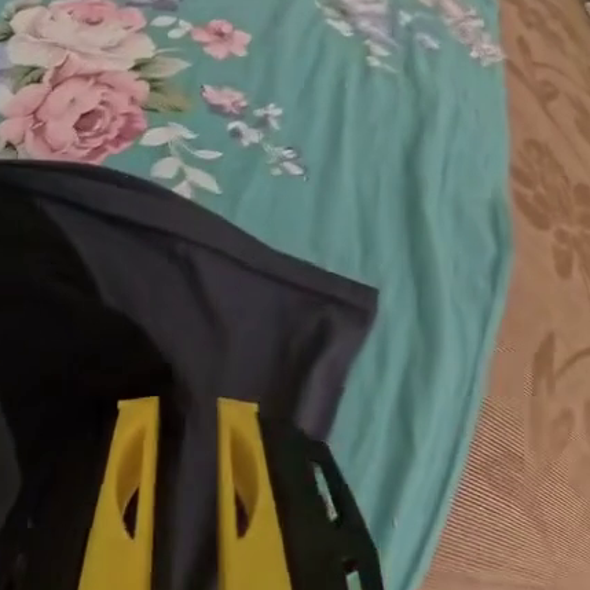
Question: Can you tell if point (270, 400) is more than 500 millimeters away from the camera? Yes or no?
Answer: no

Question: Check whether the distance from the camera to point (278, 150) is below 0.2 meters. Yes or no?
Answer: no

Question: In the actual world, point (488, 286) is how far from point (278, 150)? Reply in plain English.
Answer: The Euclidean distance from point (488, 286) to point (278, 150) measures 22.2 centimeters.

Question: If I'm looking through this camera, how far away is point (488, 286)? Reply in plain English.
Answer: From where the picture was taken, point (488, 286) is about 36.0 centimeters away.

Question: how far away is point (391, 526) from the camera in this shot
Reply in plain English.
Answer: The distance between the lens and point (391, 526) is 26.0 centimeters.

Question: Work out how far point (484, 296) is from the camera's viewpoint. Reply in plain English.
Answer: Point (484, 296) is at a depth of 35.4 centimeters.

